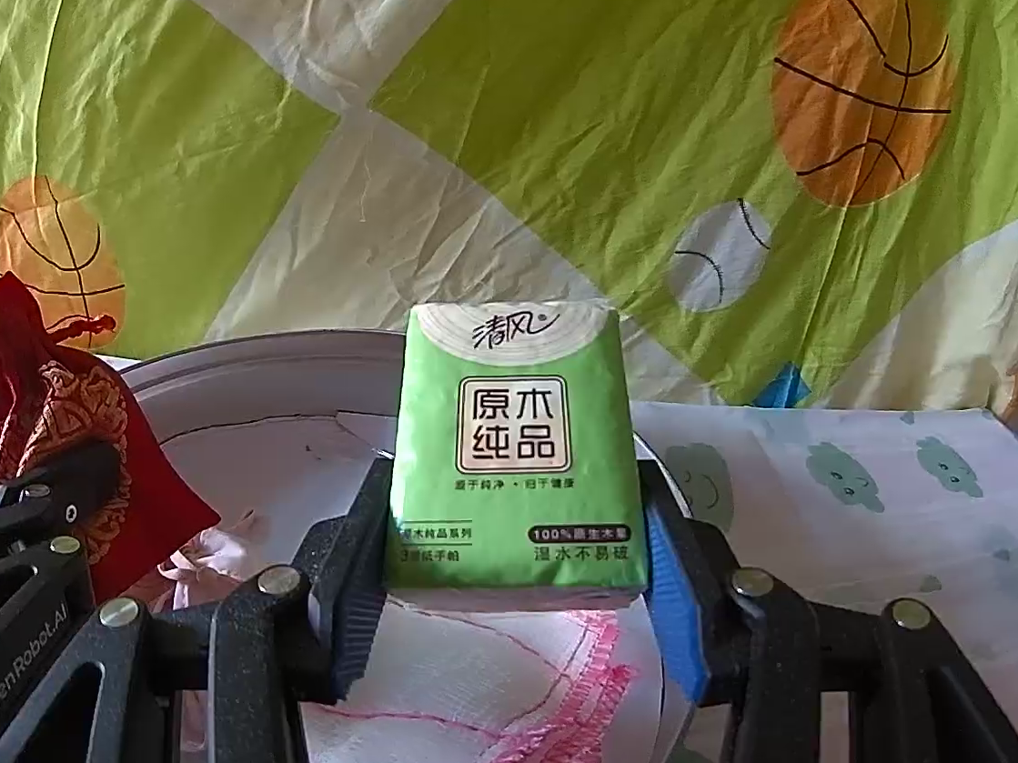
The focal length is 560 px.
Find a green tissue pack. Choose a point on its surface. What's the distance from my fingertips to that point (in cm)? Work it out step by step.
Where the fingertips would meet: at (516, 482), depth ≈ 12.9 cm
Green tissue pack: at (517, 492), depth ≈ 10.0 cm
Ahead = object depth − fingertip depth = 10.0 − 12.9 = -2.9 cm
Right of the fingertips ≈ 0.0 cm
Down from the fingertips ≈ -0.6 cm
Total distance = √(ahead² + right² + down²) = √((-2.9)² + 0.0² + (-0.6)²) = 3.0 cm
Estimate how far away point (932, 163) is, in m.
0.272
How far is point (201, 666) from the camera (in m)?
0.062
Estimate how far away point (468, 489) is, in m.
0.101
